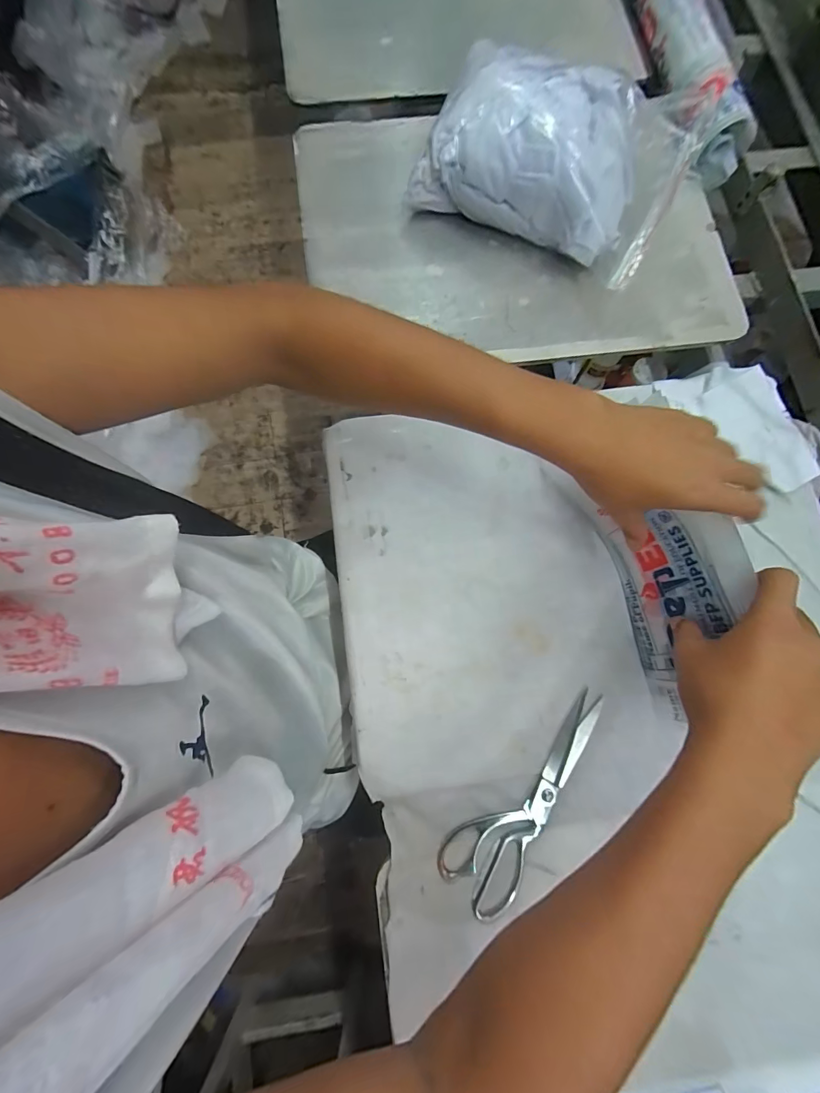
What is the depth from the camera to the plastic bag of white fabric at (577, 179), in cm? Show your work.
Edges: (441, 107), (673, 197)
Actual span across the line of sight: about 30.4 cm
Apparent span = sqrt((673 - 441)^2 + (197 - 107)^2) = 249 px
Focal length: about 380 px
Depth = focal length * actual span / apparent span = 380 * 30.4 / 249 = 46.4 cm
